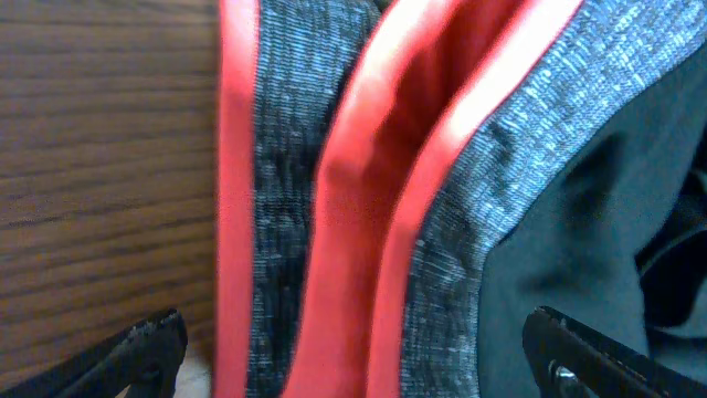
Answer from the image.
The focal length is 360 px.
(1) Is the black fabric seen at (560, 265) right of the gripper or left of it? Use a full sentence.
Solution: Aligning the TCP with the black fabric seen at (560, 265) requires a shift to the right.
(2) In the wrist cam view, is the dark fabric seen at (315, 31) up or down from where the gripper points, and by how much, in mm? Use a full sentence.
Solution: The TCP, moving up or down in the tool frame to center on the dark fabric seen at (315, 31), needs to go 70 mm up.
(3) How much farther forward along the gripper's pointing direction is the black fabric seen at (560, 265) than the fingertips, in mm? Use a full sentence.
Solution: The forward distance from the fingertips along the tool axis to the black fabric seen at (560, 265) is 37 mm.
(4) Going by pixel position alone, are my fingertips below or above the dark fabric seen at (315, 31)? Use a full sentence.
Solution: The fingertips appear below the dark fabric seen at (315, 31) in the shot.
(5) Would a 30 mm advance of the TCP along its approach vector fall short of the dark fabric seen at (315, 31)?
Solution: yep
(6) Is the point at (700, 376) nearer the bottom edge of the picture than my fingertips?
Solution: Yep.
